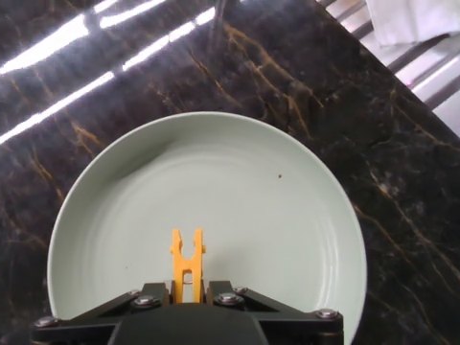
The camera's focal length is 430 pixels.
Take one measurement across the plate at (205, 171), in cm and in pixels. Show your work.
True size: about 19.1 cm
Opposite edges: (62, 209), (360, 233)
Size in the image = sqrt((360 - 62)^2 + (233 - 209)^2) = 299 px
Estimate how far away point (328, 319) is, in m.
0.120
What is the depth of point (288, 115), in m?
0.330
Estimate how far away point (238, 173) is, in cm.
31.1
